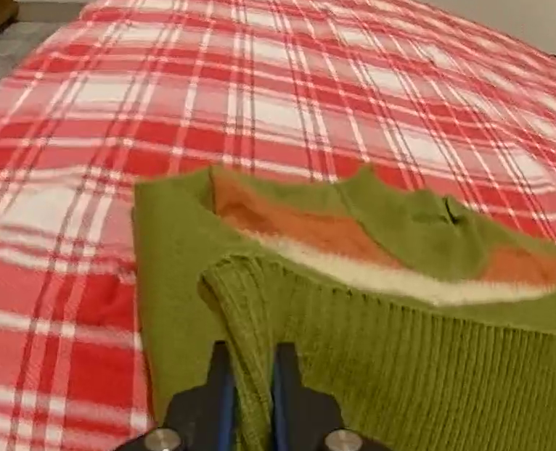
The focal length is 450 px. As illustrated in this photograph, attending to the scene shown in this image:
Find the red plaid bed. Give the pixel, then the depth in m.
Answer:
[265,73], 0.477 m

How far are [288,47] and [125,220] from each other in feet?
1.31

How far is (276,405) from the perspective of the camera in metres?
0.09

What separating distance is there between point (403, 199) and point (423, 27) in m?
0.72

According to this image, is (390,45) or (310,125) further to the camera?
(390,45)

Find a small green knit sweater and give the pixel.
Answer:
(519, 387)

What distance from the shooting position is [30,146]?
0.30 m

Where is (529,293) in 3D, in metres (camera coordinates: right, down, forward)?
(0.208, 0.053, 0.322)

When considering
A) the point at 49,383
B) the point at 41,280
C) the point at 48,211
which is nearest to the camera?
the point at 49,383

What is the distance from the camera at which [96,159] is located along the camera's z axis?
29.8 centimetres

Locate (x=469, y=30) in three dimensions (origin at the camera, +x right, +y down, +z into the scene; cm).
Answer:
(54.9, -55.8, 109.9)

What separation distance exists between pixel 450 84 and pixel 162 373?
62.6 centimetres

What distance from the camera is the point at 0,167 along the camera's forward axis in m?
0.28

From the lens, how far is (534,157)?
1.756ft

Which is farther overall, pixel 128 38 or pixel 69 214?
pixel 128 38

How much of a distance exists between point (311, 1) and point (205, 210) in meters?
0.72

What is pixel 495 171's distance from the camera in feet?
1.53

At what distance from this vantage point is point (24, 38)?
1657 mm

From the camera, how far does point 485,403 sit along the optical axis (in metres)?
0.14
